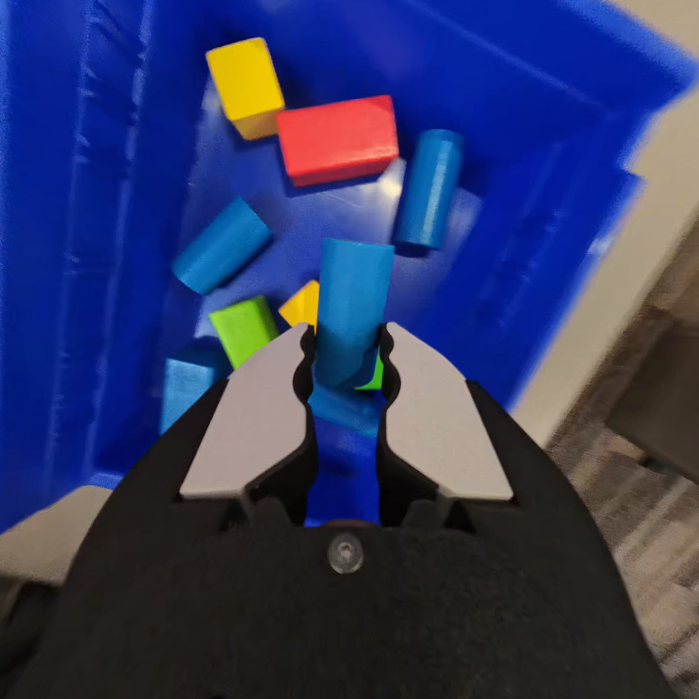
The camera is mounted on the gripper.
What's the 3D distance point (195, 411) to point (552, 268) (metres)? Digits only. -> 0.152
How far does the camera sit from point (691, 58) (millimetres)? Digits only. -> 97
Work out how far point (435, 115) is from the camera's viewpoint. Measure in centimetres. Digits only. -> 16.0
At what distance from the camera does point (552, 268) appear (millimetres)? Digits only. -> 131
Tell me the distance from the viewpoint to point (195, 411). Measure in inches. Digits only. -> 3.2
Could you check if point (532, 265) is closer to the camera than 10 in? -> yes
